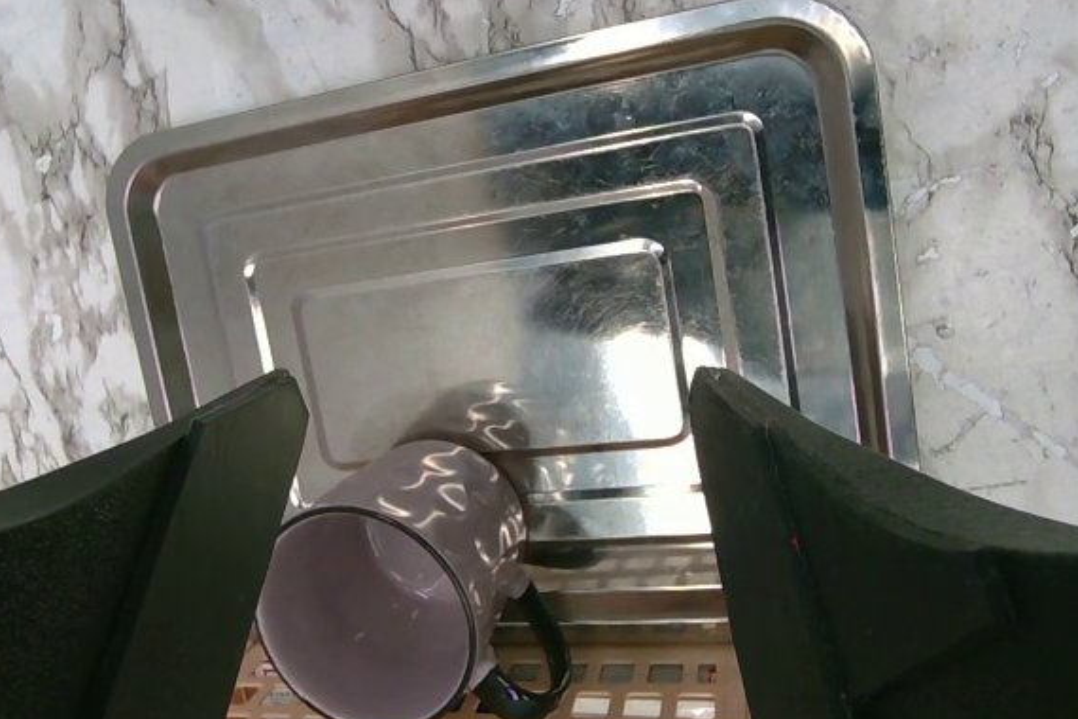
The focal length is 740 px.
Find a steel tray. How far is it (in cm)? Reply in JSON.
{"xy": [496, 254], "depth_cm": 32.5}
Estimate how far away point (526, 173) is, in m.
0.32
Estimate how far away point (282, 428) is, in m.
0.14
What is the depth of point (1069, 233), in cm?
27.0
